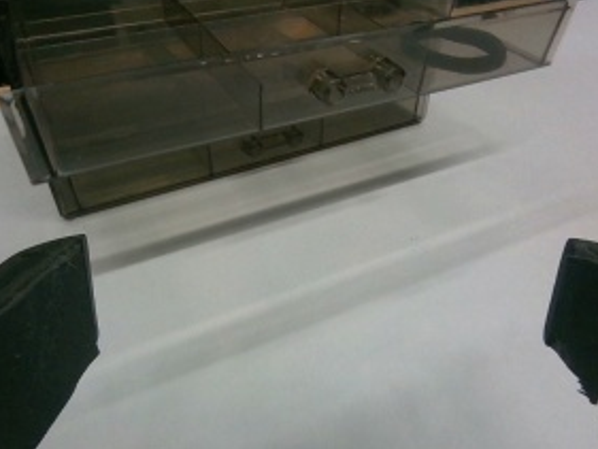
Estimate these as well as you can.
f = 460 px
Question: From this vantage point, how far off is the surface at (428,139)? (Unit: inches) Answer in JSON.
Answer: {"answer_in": 12.3}

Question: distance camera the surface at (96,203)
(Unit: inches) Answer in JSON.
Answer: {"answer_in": 9.4}

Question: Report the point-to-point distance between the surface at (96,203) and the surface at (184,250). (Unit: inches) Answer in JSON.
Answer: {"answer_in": 2.3}

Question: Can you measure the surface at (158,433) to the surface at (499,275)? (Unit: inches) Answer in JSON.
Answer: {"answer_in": 6.3}

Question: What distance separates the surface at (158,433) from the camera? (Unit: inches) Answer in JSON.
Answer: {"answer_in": 6.1}

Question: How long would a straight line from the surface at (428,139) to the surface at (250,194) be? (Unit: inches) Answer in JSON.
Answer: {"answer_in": 5.1}

